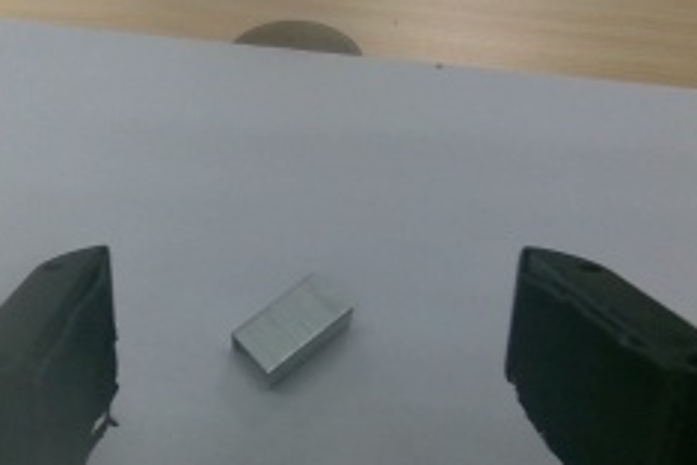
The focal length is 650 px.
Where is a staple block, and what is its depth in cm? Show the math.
Pixel: (292, 327)
Endpoints: (252, 359), (340, 290)
Span in the image = sqrt((340 - 252)^2 + (359 - 290)^2) = 112 px
Real span ≈ 2.5 cm
Distance = focal length * real span / span in the image = 650 * 2.5 / 112 = 14.5 cm
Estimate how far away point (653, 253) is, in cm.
15.3
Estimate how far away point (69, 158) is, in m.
0.175
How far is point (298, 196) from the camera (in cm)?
16.6
